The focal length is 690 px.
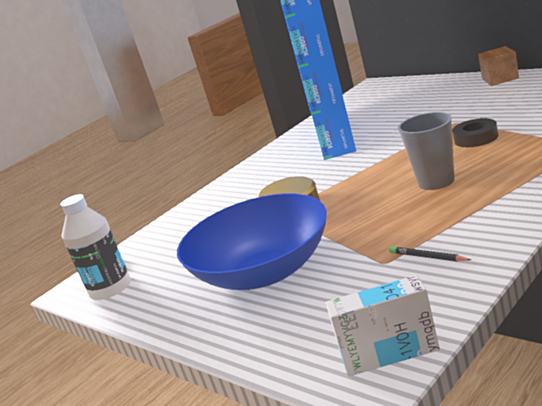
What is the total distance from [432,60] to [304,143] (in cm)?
34.5

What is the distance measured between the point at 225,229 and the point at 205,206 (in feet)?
0.610

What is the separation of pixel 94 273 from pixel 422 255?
16.06 inches

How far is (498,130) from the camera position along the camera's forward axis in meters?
1.026

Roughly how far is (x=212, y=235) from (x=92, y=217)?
155mm

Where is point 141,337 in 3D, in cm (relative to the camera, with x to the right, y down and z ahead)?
(-14.8, 15.3, 78.1)

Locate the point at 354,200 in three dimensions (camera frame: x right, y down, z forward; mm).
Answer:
(114, -3, 945)

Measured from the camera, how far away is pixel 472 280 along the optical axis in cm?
70.6

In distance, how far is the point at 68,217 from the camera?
86.0 cm

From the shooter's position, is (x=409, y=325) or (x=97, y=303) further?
(x=97, y=303)

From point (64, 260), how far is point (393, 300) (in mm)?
2267

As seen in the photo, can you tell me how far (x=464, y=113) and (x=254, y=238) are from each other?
0.448 metres

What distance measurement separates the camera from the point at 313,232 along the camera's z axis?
84.4cm

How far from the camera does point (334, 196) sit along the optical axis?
3.206 feet

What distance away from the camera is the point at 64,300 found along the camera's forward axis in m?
0.919

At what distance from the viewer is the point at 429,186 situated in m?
0.908

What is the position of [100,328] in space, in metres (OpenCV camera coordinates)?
(-0.206, 0.152, 0.824)

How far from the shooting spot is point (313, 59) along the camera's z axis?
3.430 ft

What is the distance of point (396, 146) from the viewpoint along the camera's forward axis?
1.082 meters
